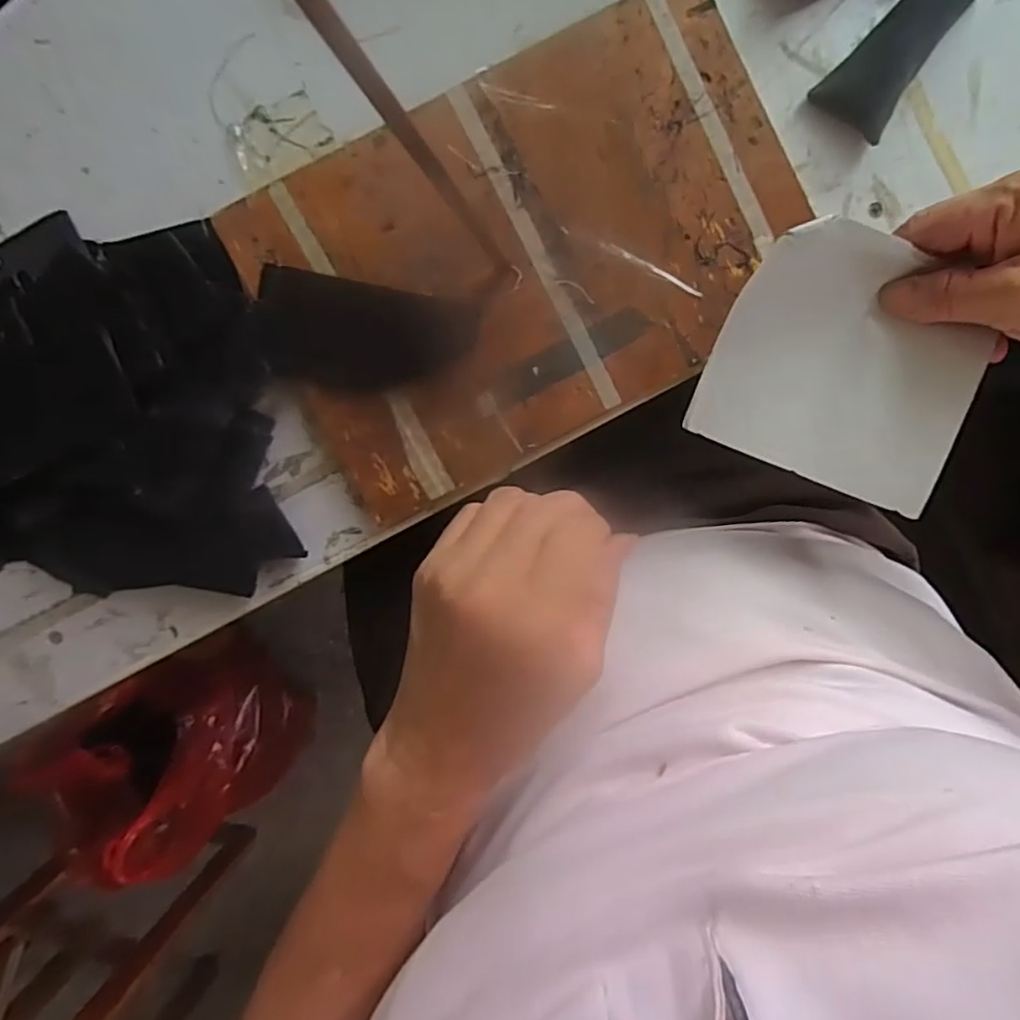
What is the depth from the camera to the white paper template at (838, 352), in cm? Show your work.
Edge pixels: (903, 240), (798, 475)
True size across the line of sight ≈ 11.5 cm
Size in the image = √((903 - 798)² + (475 - 240)²) = 257 px
Focal length ≈ 640 px
Distance from the camera = focal length × true size / size in the image = 640 × 11.5 / 257 = 28.6 cm
